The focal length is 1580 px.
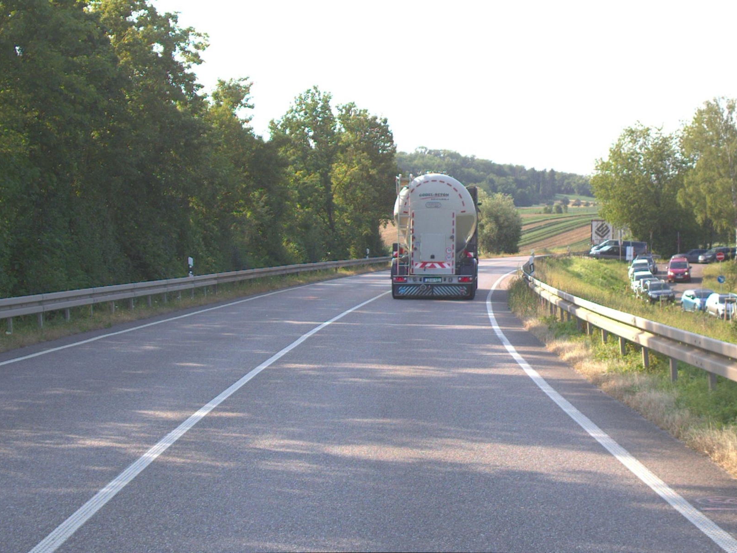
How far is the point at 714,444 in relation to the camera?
12.4m

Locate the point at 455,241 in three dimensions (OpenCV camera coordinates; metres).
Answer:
(2.56, -1.03, 46.63)

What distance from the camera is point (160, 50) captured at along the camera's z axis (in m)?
46.5

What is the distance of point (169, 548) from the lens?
8.24 metres

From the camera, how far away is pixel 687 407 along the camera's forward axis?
14.9 metres

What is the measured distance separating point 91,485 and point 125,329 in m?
19.8

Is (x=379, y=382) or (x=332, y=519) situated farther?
(x=379, y=382)

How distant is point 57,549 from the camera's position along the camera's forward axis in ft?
26.8

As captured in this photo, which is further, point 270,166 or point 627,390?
point 270,166

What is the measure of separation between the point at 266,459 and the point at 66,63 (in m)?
23.3

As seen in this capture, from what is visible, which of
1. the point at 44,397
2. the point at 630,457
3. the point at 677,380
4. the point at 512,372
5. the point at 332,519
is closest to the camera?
the point at 332,519

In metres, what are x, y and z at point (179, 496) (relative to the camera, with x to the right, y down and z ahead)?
(-1.20, 1.39, 10.03)

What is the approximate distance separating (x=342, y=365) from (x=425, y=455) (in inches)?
369

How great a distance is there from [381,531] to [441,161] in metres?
38.7

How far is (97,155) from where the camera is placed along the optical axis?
144 ft

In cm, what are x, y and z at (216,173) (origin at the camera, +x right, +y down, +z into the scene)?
(-498, -337, 5175)

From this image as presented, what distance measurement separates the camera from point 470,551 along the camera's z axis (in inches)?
322

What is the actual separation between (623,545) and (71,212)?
112 ft

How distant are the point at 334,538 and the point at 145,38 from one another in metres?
37.2

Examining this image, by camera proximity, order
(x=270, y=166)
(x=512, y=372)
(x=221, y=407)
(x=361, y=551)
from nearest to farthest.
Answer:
(x=361, y=551) < (x=221, y=407) < (x=512, y=372) < (x=270, y=166)

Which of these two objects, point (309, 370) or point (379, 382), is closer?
point (379, 382)

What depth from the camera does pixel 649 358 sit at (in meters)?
20.1

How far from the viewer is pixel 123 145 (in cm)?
4556
